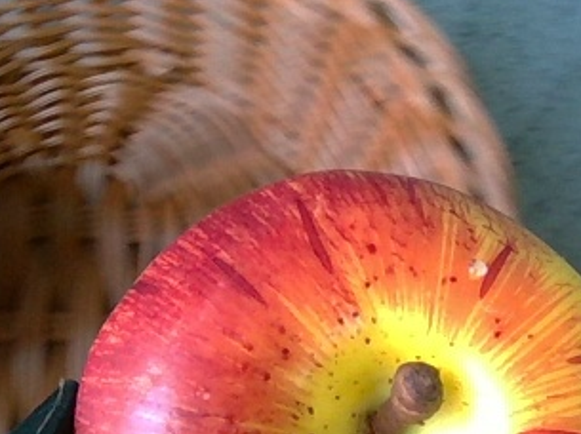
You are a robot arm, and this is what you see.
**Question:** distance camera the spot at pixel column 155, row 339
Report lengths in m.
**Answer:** roughly 0.080 meters

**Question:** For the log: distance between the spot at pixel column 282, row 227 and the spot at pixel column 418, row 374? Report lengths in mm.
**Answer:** roughly 22 millimeters

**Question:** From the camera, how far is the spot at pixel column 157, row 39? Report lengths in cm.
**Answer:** roughly 24.6 centimeters

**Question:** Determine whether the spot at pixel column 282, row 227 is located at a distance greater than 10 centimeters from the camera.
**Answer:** no

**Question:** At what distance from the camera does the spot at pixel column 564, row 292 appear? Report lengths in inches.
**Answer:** roughly 3.3 inches

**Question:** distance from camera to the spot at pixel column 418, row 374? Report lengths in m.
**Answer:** roughly 0.077 meters

